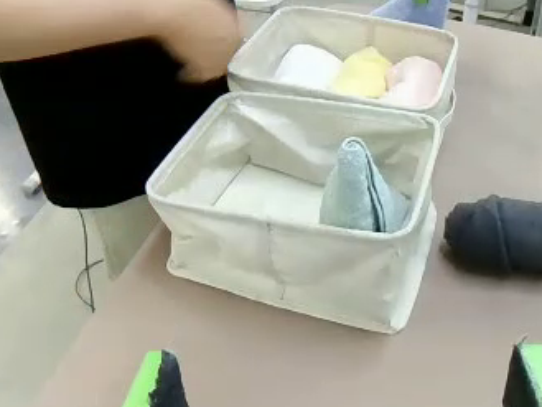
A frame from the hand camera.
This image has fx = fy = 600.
The camera sees the spot at pixel (356,294) at a depth of 57.9 cm.
Looking through the camera, the spot at pixel (294,10) is about 89.1 cm away.
Seen from the camera, the spot at pixel (45,289) lies at a depth of 182.3 cm.
Comparing the spot at pixel (282,404) and the spot at pixel (435,182), the smaller distance from the camera belongs to the spot at pixel (282,404).
Between the spot at pixel (5,307) and the spot at pixel (374,147), the one lying at greater depth is the spot at pixel (5,307).
